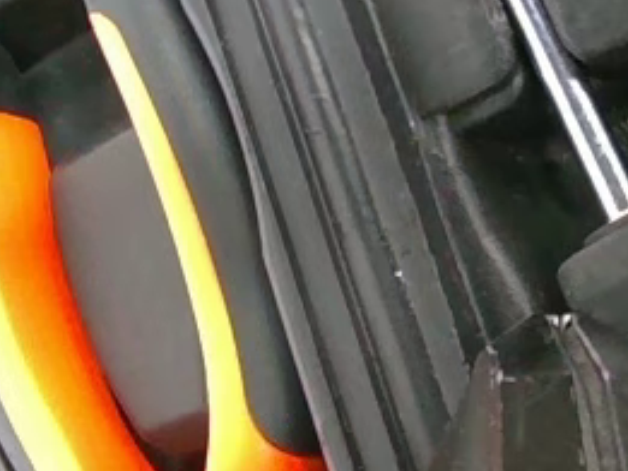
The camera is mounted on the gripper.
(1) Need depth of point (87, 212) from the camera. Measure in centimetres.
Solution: 14.2
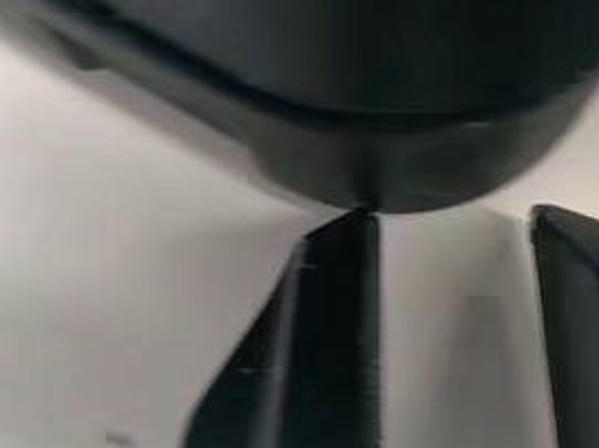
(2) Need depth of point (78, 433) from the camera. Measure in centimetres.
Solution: 10.5
